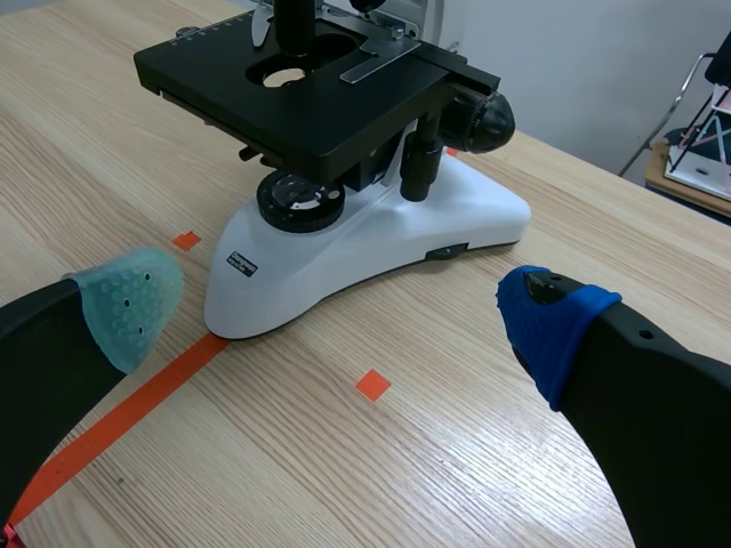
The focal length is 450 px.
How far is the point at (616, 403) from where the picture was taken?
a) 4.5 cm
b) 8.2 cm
b
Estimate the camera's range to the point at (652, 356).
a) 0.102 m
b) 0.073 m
b
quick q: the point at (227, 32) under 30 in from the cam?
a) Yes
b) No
a
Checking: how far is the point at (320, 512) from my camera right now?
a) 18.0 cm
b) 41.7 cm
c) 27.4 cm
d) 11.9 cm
c
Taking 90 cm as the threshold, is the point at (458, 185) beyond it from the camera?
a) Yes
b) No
b
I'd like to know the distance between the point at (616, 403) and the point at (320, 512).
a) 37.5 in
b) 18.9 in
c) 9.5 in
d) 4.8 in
c
